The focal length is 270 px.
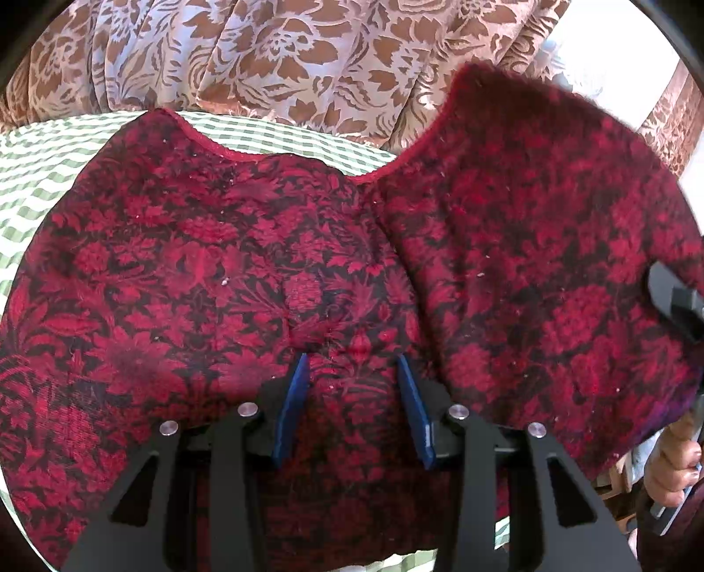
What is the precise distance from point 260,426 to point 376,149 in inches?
19.24

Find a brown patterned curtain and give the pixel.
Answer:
(263, 58)

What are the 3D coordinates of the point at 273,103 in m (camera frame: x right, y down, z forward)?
(-0.138, -0.338, 0.376)

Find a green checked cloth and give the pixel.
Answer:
(39,176)

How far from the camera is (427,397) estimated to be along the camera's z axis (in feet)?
0.284

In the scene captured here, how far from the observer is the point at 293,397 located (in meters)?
0.087

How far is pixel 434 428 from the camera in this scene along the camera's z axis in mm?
72

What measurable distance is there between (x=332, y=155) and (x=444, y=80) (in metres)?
0.251

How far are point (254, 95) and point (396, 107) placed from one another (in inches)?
9.97

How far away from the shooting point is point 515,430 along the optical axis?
67 mm

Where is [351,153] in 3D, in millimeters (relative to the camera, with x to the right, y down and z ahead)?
(0, -223, 387)

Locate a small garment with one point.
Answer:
(273,273)

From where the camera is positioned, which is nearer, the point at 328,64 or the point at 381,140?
the point at 328,64

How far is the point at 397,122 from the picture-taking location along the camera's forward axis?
0.441 m

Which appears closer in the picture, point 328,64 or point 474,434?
point 474,434

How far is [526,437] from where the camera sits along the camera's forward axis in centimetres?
6.1

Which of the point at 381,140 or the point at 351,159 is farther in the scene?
the point at 381,140

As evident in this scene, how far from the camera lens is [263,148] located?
293mm

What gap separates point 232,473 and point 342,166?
36.6 centimetres

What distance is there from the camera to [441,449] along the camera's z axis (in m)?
0.064
